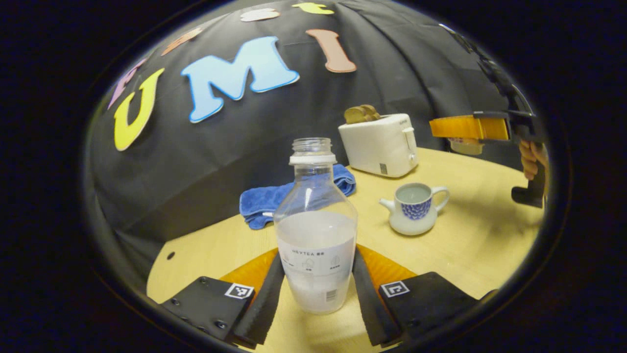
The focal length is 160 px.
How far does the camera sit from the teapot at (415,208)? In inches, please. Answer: Maybe 7.1 inches.
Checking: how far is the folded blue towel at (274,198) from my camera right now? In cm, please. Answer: The depth is 44.0 centimetres.
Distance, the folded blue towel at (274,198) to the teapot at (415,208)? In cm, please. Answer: About 36.4 centimetres.
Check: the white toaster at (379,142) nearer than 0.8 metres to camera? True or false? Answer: True.
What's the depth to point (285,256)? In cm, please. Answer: Depth: 10.0 centimetres.
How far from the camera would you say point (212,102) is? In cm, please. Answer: 34.9 centimetres.
